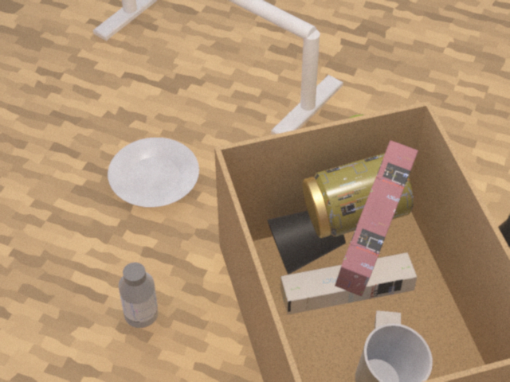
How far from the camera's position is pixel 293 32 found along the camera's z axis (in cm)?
153.5

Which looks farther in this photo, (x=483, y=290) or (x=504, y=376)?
(x=483, y=290)

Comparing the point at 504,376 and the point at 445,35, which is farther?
the point at 445,35

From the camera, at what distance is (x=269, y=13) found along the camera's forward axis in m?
1.55

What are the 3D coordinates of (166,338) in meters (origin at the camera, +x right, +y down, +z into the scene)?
(-0.121, 0.203, 1.389)

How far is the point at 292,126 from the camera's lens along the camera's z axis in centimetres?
162.2

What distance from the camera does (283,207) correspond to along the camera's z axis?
1447 millimetres

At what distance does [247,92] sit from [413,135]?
377mm

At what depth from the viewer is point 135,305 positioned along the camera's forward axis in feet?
4.44

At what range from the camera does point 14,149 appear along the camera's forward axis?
5.279 ft

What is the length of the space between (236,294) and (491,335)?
1.159ft

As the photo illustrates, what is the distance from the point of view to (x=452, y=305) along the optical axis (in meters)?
1.42

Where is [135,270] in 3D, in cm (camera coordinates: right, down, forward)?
(-15.7, 10.6, 133.6)

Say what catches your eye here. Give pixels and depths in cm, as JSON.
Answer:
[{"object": "plate", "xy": [153, 172], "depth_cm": 157.2}]

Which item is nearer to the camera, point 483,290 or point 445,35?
point 483,290

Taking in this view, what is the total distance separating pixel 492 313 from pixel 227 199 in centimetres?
36.9

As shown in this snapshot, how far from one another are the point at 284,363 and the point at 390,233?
414 millimetres

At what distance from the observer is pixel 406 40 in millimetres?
1766
